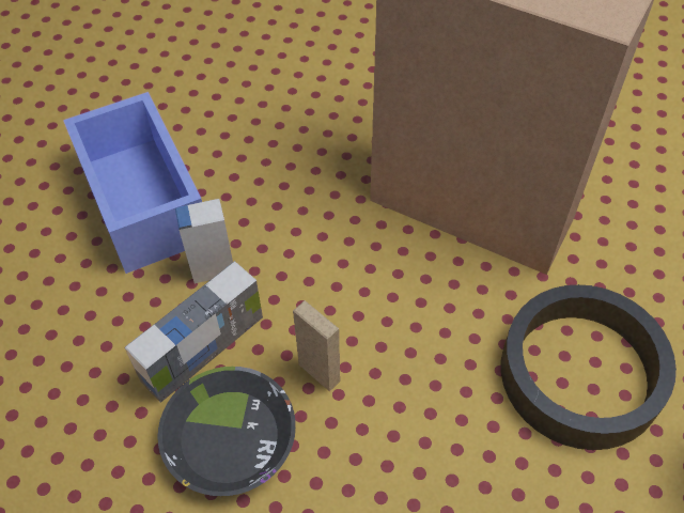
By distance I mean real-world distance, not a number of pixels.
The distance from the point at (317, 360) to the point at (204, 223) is 4.0 in.
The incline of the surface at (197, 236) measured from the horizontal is 90°.
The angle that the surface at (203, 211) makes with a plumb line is 90°.
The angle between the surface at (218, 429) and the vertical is 90°.
